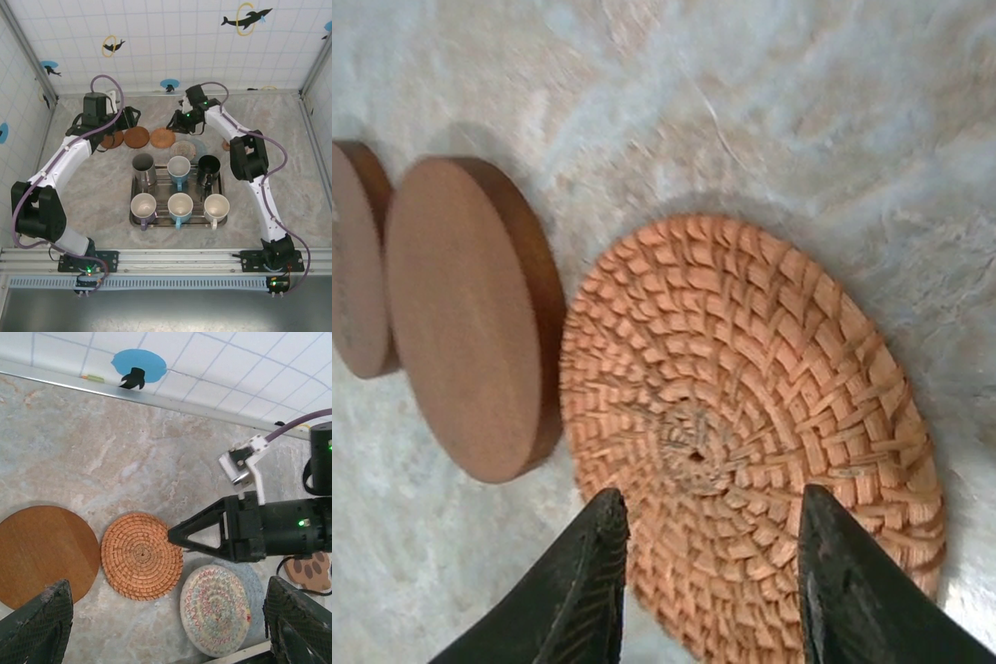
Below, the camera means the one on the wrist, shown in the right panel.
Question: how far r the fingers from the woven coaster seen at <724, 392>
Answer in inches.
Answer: ~1.4 inches.

